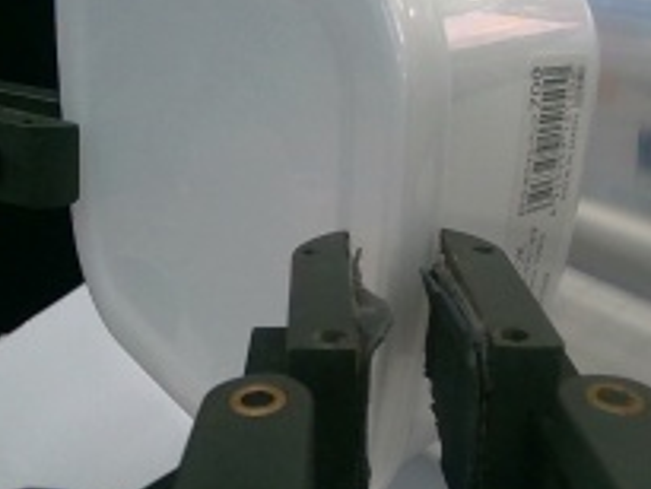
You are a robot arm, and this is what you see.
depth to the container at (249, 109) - 0.14 m.
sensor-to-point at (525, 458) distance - 0.08 m.
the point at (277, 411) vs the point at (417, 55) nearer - The point at (277, 411).
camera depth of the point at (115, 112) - 0.18 m.
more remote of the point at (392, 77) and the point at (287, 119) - The point at (287, 119).
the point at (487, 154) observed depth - 0.12 m.
